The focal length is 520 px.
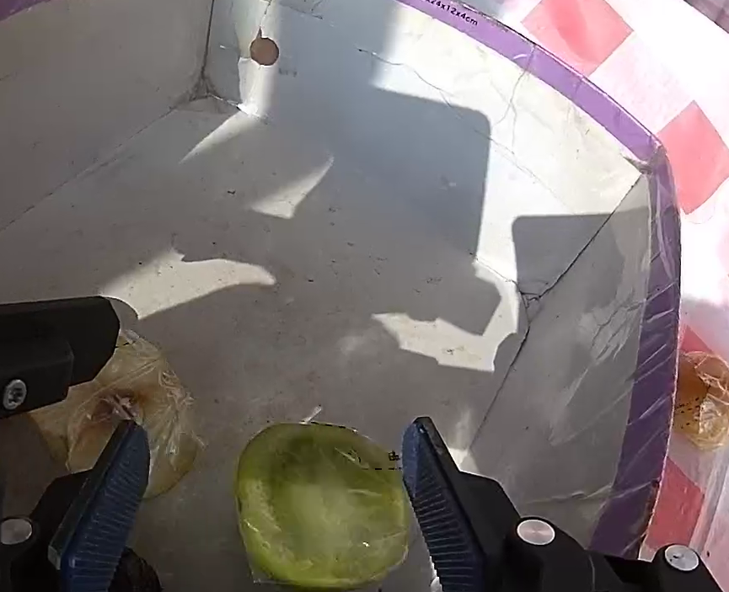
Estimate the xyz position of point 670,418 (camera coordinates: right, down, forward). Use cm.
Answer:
(7.4, 2.8, 10.6)

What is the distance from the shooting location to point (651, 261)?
0.16 m

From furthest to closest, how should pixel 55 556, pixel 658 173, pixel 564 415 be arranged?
pixel 658 173 > pixel 564 415 > pixel 55 556

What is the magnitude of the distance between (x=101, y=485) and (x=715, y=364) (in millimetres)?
316

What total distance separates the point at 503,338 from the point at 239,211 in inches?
5.77

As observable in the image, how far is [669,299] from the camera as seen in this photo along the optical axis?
135 millimetres

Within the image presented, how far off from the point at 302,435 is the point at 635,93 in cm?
29.4

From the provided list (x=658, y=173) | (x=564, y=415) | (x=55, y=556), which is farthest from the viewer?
(x=658, y=173)

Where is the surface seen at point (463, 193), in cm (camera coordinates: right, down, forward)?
(5.2, -5.3, 26.2)

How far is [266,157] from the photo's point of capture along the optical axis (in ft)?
0.92

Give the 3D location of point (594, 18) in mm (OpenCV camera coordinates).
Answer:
(153, -173, 274)

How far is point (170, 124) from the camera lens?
0.902 feet

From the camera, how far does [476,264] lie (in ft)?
0.91

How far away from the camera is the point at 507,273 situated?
27.3 centimetres

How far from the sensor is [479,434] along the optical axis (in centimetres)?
22.0

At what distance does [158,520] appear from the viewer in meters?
0.16

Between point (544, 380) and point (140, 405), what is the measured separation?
0.496ft

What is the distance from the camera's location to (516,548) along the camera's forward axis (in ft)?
0.25

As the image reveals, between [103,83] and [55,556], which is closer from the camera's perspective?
[55,556]

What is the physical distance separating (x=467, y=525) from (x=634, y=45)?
313mm

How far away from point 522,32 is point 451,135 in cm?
12.6

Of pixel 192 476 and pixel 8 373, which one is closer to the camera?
pixel 8 373
